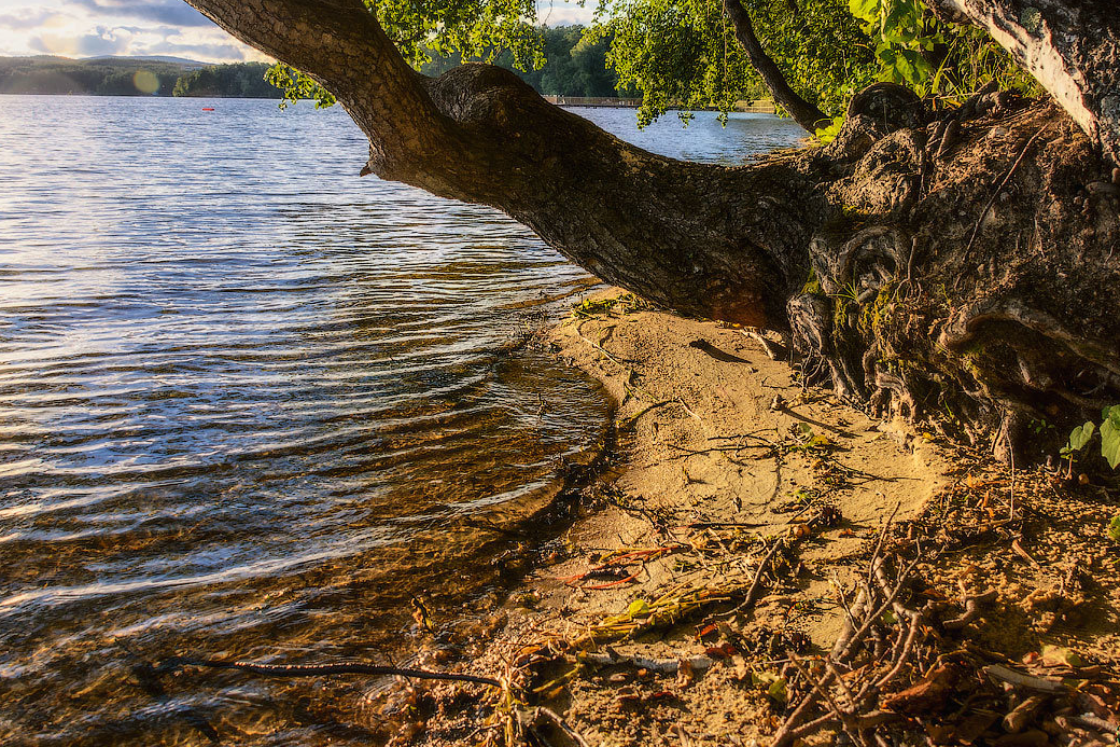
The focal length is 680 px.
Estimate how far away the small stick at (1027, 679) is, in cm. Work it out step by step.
Opposite edges: (983, 668), (1071, 691)
Real size: about 29.8 cm
Apparent size = sqrt((1071 - 983)^2 + (691 - 668)^2) = 91 px
Distance = focal length * real size / apparent size = 680 * 29.8 / 91 = 222.7 cm
